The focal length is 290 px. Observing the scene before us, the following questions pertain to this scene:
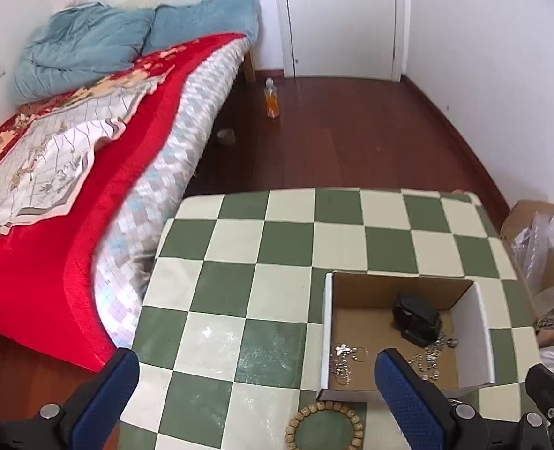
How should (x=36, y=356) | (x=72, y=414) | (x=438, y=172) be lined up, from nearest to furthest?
1. (x=72, y=414)
2. (x=36, y=356)
3. (x=438, y=172)

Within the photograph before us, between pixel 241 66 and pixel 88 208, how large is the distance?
1985 mm

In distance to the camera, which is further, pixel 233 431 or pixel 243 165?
pixel 243 165

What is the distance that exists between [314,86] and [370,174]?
1078mm

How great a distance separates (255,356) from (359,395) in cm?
12.7

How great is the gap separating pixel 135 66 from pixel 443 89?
1770mm

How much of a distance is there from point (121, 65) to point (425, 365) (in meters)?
1.811

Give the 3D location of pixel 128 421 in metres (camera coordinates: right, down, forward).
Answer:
(-0.170, 0.221, 0.241)

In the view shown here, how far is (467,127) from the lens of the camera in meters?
1.227

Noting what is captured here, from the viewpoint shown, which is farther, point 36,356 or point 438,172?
point 438,172

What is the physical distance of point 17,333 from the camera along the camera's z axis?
1.488ft

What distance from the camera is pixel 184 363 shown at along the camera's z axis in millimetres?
292

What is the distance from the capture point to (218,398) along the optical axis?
0.264 m

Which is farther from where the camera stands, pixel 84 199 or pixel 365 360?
pixel 84 199

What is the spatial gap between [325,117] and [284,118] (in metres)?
0.227

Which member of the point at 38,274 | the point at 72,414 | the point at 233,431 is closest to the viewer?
the point at 72,414

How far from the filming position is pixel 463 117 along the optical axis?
1240 mm

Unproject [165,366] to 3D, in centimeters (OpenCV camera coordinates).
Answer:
(-13.1, 16.4, 28.9)

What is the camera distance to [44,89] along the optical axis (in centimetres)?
117.2

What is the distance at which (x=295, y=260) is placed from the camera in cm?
38.1

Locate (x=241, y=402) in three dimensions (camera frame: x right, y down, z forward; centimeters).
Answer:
(-3.6, 18.7, 26.0)

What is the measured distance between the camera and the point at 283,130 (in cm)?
146.9

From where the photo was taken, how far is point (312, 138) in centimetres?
140.6
